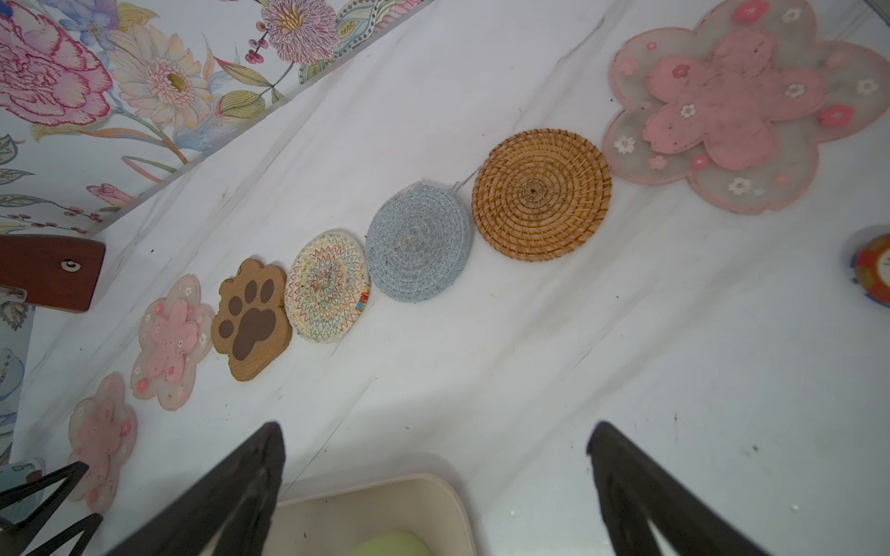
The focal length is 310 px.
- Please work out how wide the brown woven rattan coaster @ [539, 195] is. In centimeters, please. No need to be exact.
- 11 centimeters
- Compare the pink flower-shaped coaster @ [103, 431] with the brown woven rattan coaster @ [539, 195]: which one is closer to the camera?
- The brown woven rattan coaster
